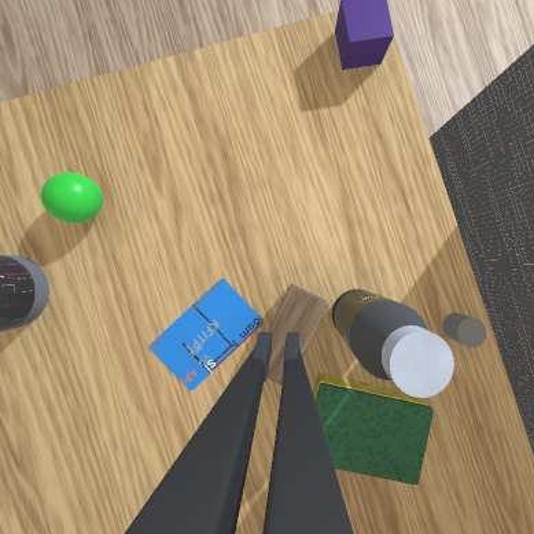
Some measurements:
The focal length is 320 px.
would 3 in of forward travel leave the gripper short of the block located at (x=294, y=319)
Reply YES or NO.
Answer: YES.
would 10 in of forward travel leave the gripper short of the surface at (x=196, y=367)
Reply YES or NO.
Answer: NO.
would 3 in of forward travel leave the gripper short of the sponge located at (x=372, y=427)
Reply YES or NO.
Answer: YES.
